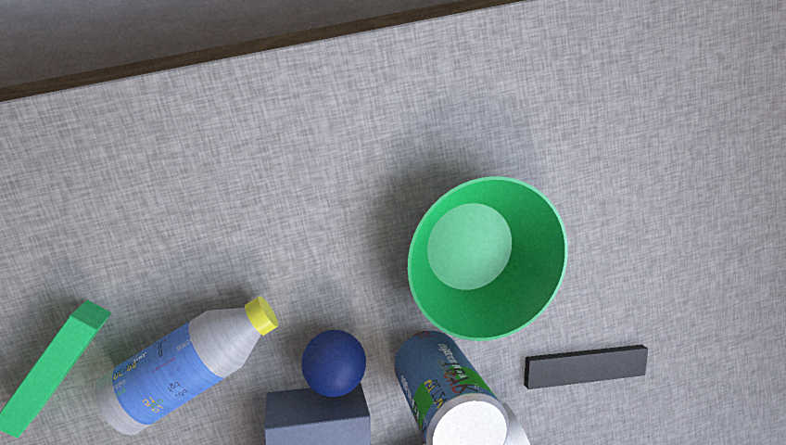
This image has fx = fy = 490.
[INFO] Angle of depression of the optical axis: 73 deg
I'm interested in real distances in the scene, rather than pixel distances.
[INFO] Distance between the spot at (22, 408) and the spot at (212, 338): 15.5 cm
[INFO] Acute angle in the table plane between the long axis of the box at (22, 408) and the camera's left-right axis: 52 deg
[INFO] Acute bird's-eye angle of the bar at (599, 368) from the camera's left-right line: 0 deg
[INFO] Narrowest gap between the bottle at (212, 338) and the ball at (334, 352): 3.2 cm
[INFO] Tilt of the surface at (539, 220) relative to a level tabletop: 60 deg
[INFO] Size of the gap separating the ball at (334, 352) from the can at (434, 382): 3.4 cm
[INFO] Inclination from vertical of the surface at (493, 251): 90 deg
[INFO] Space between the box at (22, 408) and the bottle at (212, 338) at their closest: 2.3 cm
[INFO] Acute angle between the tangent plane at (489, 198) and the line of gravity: 31 deg
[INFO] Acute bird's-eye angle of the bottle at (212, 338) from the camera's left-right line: 30 deg
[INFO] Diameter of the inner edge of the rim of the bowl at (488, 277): 14.0 cm
